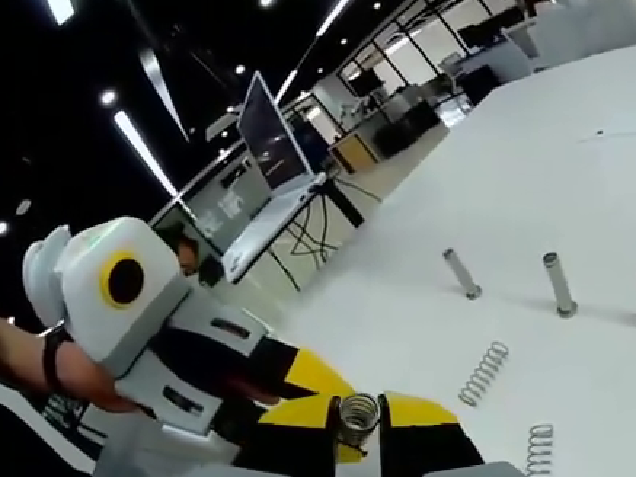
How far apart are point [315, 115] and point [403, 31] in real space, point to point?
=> 241.5 cm
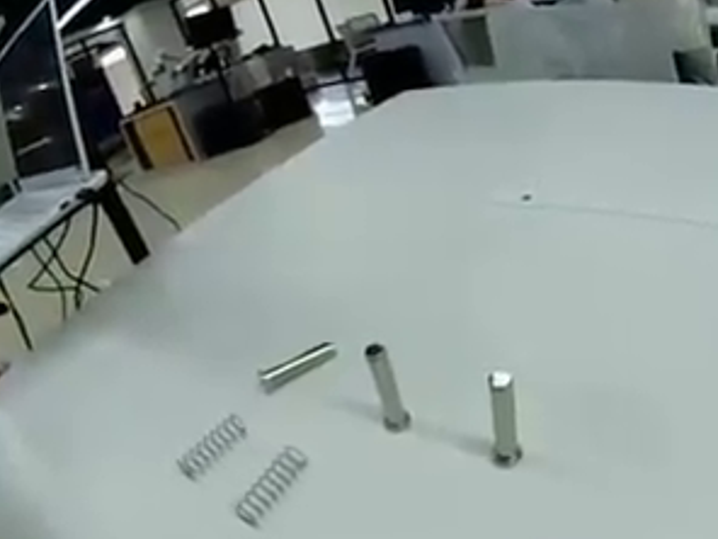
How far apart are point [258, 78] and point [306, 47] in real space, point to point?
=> 83.2 cm
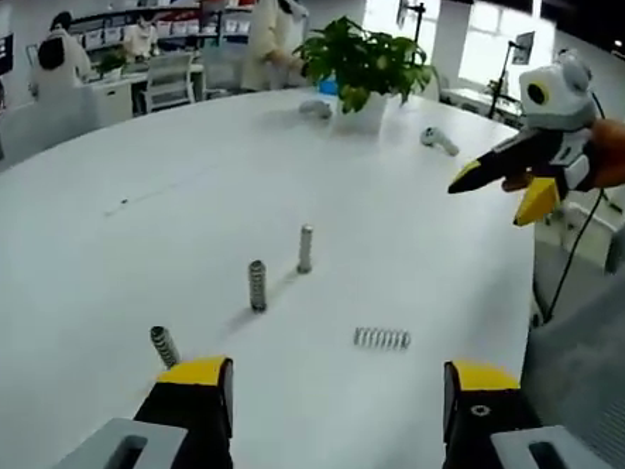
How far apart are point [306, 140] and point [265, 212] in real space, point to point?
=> 35.7 cm
